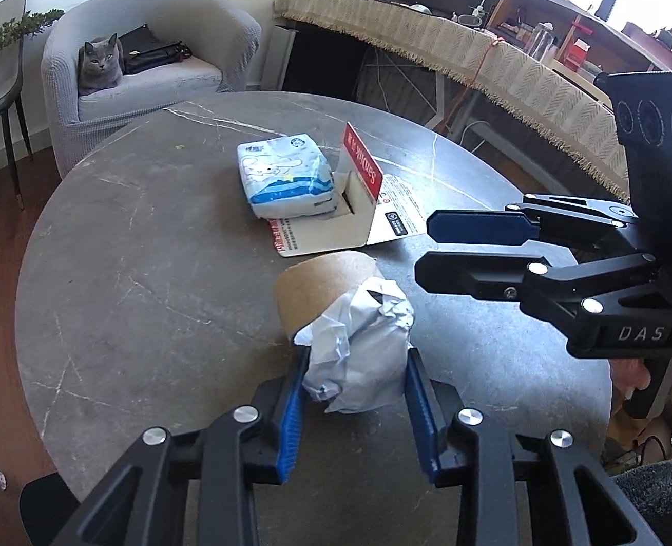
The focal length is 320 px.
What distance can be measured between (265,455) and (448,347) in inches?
4.91

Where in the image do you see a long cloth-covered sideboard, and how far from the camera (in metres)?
(462, 54), 0.709 metres

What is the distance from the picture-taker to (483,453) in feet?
0.196

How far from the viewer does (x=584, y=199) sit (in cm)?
14.8

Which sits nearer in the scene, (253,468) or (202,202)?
(253,468)

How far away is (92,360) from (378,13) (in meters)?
1.254

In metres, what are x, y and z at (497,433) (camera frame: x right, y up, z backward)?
(0.041, -0.041, -0.065)

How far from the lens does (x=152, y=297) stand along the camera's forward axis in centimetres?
13.6

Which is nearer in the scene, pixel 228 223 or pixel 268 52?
pixel 228 223

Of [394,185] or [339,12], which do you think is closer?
[394,185]

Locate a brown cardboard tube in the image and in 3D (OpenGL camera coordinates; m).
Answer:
(318, 290), at (-0.006, -0.006, -0.108)

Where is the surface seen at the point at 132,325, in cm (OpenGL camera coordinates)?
(-9.6, -2.4, -12.4)

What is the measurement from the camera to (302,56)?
1253 millimetres

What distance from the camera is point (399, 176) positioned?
0.273m

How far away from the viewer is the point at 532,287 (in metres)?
0.099

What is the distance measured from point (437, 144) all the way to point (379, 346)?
1.122 feet

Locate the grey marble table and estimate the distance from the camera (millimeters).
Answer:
[154, 269], 146 millimeters

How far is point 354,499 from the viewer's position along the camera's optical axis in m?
0.102

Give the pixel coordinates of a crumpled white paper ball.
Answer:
(359, 346)

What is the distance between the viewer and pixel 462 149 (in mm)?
381

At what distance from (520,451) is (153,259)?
7.08 inches

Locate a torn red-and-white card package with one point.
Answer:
(375, 213)

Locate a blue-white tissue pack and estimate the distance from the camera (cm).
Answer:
(285, 177), 18.3 cm
